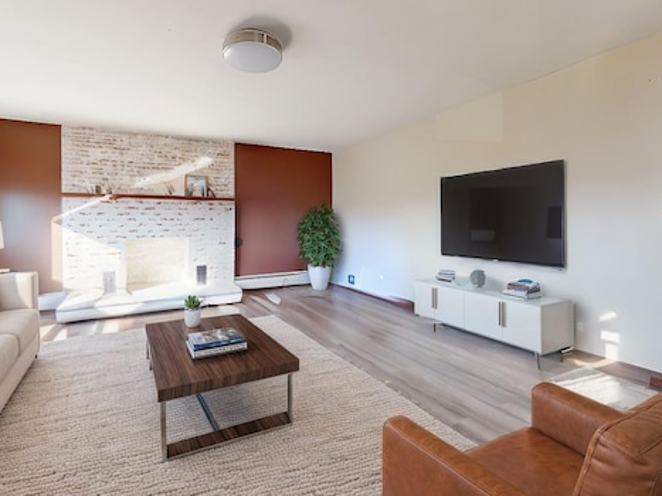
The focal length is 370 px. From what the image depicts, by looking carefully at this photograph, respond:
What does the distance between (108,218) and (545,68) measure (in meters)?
5.66

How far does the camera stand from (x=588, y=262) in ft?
11.4

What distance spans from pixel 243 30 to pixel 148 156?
12.0ft

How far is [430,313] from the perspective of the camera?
431 centimetres

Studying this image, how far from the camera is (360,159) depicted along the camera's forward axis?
647 centimetres

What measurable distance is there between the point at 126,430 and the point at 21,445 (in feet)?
1.74

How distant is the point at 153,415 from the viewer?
89.8 inches

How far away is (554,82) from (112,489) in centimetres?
458

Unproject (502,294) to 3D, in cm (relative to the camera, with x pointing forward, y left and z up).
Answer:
(378, -170, -46)

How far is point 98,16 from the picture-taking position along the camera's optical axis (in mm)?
2426

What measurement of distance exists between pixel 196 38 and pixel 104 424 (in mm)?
2777

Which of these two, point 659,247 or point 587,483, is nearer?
point 587,483

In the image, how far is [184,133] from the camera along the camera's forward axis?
563 cm

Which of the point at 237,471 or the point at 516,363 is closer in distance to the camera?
the point at 237,471

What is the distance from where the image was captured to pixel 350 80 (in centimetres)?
368

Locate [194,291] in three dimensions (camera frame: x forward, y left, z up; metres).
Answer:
(5.38, 2.05, -0.65)

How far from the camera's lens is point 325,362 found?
3221mm

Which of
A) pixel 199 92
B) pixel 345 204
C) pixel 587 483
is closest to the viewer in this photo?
pixel 587 483

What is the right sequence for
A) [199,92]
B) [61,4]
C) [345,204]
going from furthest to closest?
[345,204], [199,92], [61,4]

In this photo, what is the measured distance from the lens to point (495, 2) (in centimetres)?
247

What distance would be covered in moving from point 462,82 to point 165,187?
4.45 metres

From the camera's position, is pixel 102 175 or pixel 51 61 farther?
pixel 102 175

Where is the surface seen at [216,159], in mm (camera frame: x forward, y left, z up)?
(6126, 1960, 1497)
